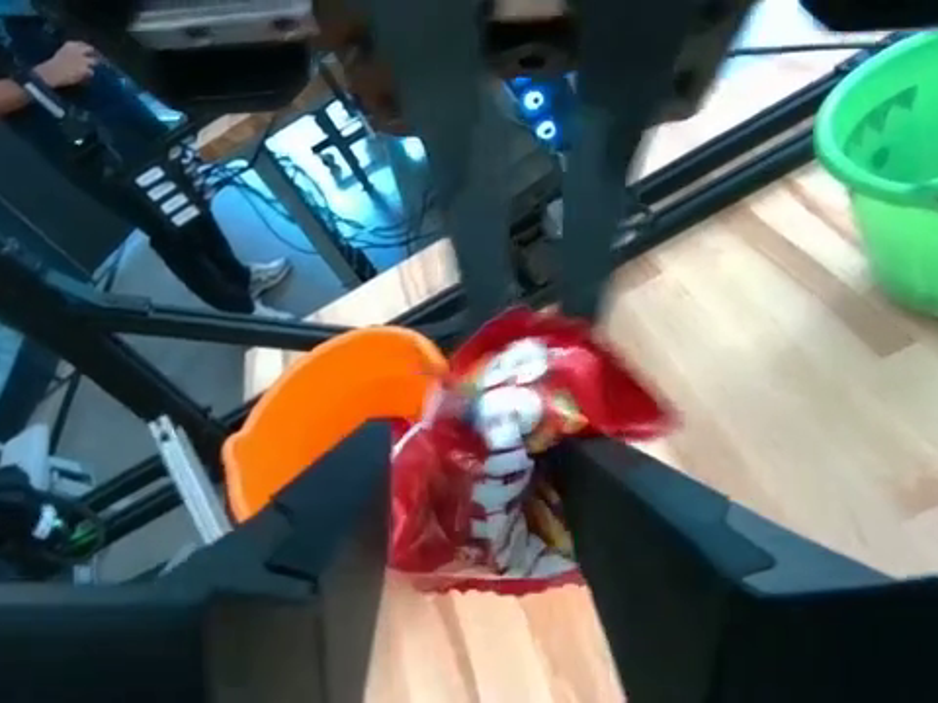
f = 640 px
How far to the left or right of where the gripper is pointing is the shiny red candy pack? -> right by 0.005 m
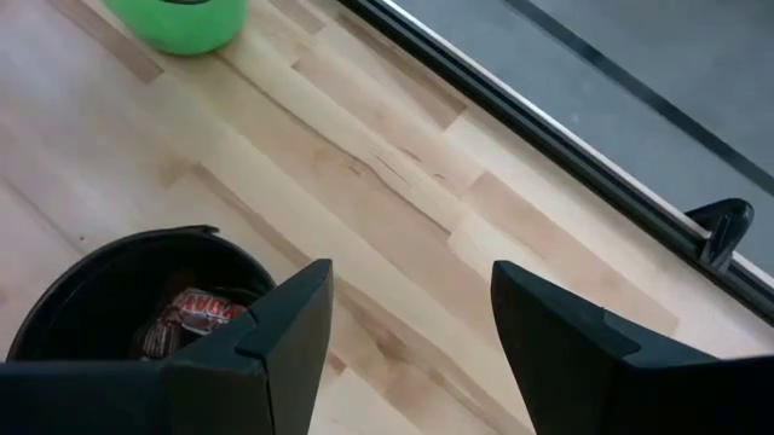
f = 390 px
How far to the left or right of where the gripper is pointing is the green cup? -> left by 0.186 m
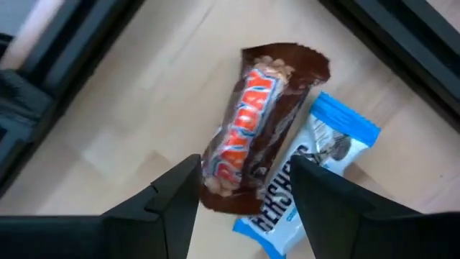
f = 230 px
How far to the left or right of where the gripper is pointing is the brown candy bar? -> right by 0.015 m
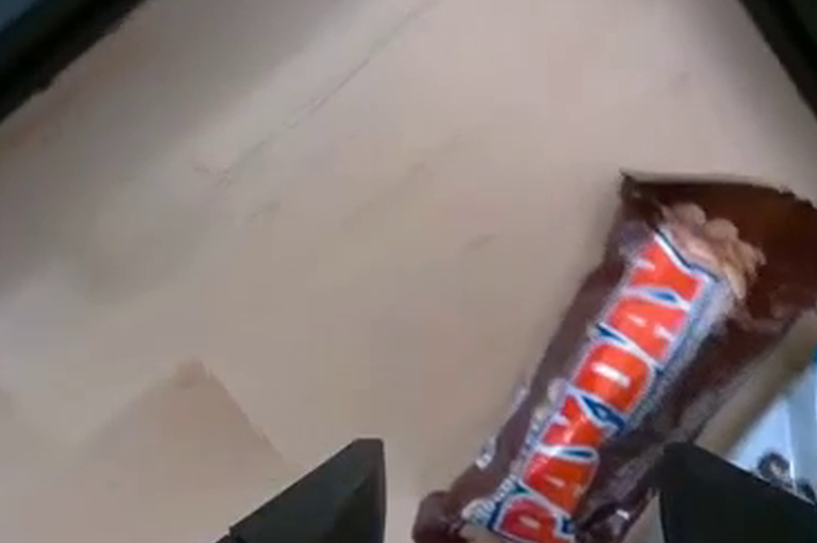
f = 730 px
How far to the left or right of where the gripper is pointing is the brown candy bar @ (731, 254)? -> right by 0.032 m
